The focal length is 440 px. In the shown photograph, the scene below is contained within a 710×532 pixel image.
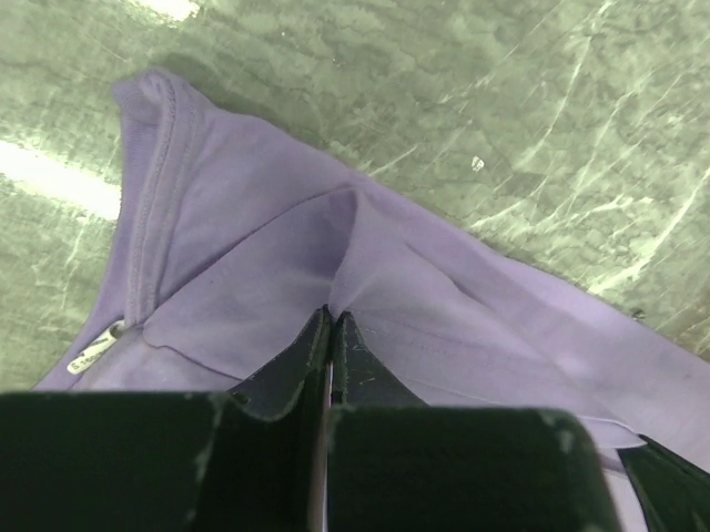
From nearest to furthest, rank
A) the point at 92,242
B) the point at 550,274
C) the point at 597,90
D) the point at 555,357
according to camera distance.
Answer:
the point at 92,242 → the point at 597,90 → the point at 550,274 → the point at 555,357

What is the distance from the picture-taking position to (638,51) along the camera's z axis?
0.206 metres

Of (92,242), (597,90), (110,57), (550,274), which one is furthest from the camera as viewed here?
(550,274)

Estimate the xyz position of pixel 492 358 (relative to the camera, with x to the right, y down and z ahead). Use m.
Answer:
(0.066, 0.042, 0.205)

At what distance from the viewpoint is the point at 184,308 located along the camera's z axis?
177mm

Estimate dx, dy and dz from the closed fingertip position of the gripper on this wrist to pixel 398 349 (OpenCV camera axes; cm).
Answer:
(2.6, 1.7, 3.9)

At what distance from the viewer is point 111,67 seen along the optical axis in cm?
14.7

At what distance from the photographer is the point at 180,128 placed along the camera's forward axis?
0.149 m

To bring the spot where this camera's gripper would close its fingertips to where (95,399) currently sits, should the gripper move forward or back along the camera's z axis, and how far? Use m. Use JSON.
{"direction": "back", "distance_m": 0.116}

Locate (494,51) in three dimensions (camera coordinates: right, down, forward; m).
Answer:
(0.060, -0.093, 0.185)

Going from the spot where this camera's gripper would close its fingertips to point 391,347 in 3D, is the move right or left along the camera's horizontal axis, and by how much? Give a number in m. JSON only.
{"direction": "right", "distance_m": 0.022}

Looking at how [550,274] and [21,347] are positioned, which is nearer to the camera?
[21,347]

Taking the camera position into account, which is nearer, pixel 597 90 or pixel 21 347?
pixel 21 347

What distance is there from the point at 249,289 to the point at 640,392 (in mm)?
307

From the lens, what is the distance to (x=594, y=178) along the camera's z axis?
230 millimetres

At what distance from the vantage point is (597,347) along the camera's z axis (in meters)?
0.286

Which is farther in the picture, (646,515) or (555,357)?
(555,357)

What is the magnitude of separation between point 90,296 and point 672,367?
15.09 inches

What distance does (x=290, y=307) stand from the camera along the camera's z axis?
19.7cm

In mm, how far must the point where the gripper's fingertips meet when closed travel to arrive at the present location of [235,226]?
61

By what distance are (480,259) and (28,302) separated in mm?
203

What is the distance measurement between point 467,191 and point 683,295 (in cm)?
20.2

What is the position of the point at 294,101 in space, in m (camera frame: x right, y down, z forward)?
(-0.023, -0.066, 0.170)

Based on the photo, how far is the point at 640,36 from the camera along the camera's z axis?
7.98 inches

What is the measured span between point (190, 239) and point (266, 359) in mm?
67

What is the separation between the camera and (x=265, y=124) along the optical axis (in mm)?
160

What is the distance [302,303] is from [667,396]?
31.4 centimetres
